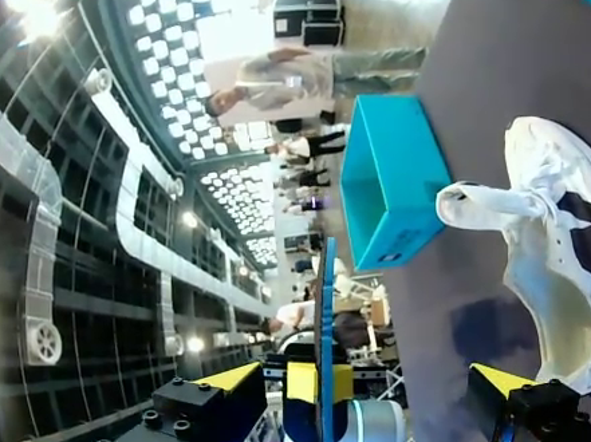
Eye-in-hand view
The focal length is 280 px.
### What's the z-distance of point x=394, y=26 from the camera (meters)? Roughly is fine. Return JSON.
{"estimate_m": 2.4}

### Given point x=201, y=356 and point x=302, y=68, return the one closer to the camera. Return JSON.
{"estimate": "point x=302, y=68"}

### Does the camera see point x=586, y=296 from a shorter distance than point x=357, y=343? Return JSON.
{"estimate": true}

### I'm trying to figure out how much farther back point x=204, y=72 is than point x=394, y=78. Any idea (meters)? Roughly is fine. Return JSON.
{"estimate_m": 3.2}

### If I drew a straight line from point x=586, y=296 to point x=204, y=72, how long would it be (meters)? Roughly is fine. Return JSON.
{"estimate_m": 6.1}

